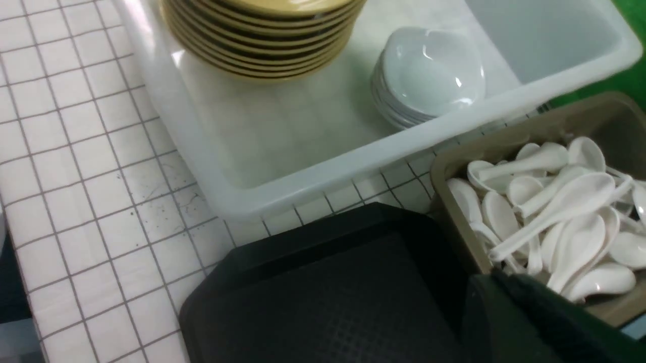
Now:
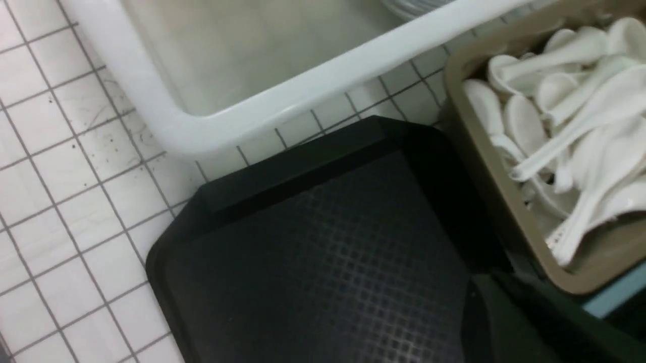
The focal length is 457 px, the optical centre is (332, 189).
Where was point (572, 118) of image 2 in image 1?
[539, 213]
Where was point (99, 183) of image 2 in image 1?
[148, 244]
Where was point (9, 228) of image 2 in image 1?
[71, 276]
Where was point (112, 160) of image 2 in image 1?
[162, 226]
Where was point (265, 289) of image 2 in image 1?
[277, 345]
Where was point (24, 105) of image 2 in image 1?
[98, 179]
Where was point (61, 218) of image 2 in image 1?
[114, 271]
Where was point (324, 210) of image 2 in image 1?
[331, 279]
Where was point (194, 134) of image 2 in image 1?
[238, 201]
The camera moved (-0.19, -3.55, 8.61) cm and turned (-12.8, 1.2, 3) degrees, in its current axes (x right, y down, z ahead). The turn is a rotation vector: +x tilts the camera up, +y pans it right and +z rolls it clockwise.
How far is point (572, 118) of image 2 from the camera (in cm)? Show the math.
Match in image 1: (539, 213)
Lens distortion: small
Corrected for the turn = (539, 213) rotated by (12.8, -1.2, -3) degrees = (529, 100)
Disparity in x = 529 - 572 = -43 px
Pixels from centre = 529 - 332 = 197 px
Depth = (focal length * move right - pixels from centre * move ahead) / disparity = (457 * (-0.19) - 197 * 8.61) / (-43) = (-86.83 - 1696.17) / (-43) = -1783 / (-43) = 41.5 cm
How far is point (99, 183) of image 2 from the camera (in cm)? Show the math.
Match in image 1: (148, 244)
Lens distortion: small
Corrected for the turn = (148, 244) rotated by (12.8, -1.2, -3) degrees = (138, 151)
Disparity in x = 138 - 99 = 39 px
Pixels from centre = 138 - 332 = -194 px
Depth = (focal length * move right - pixels from centre * move ahead) / disparity = (457 * (-0.19) - (-194) * 8.61) / 39 = (-86.83 - (-1670.34)) / 39 = 1583.51 / 39 = 40.6 cm
